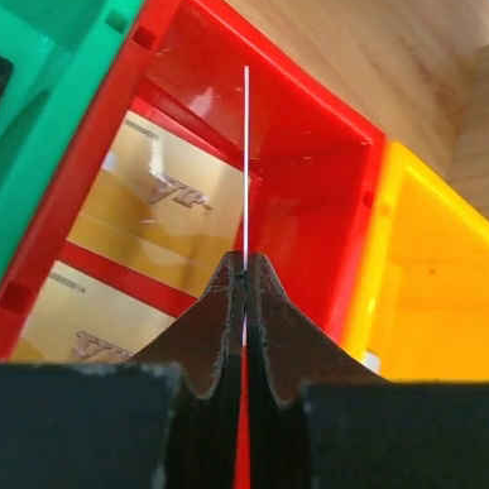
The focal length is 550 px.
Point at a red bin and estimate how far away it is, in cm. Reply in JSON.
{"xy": [175, 78], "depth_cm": 23.6}
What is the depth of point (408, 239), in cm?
30.3
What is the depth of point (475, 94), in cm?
43.1
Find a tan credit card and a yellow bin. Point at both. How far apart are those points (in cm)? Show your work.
Tan credit card: pixel (163, 205), depth ≈ 25.2 cm
Yellow bin: pixel (439, 287), depth ≈ 32.0 cm
Offset in the image plane ≈ 15.8 cm
Depth offset = 32.0 - 25.2 = 6.8 cm
Straight-line distance = sqrt(offset in the image plane^2 + depth offset^2) = sqrt(15.8^2 + 6.8^2) = 17.2 cm
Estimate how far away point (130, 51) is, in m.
0.172
